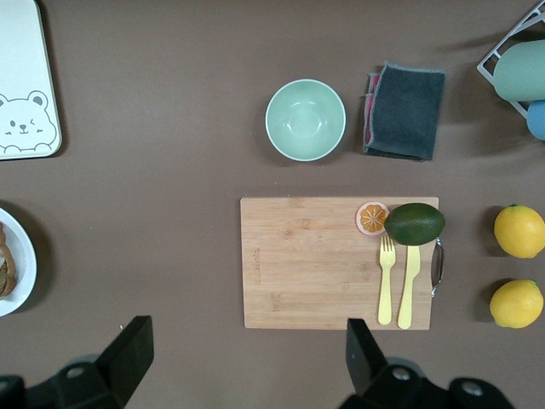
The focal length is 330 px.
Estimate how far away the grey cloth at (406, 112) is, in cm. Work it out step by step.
Physical size ≈ 10.7 cm
Edge pixels: (371, 107), (437, 117)
Size in the image = √((437 - 371)² + (117 - 107)²) = 67 px
Distance from the camera = focal length × physical size / size in the image = 330 × 10.7 / 67 = 52.7 cm
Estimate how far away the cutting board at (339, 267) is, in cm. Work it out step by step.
Physical size ≈ 23.7 cm
Edge pixels: (339, 198), (339, 329)
Size in the image = 329 - 198 = 131 px
Distance from the camera = focal length × physical size / size in the image = 330 × 23.7 / 131 = 59.7 cm
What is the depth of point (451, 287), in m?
0.58
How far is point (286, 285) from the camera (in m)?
0.58
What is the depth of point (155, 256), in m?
0.60
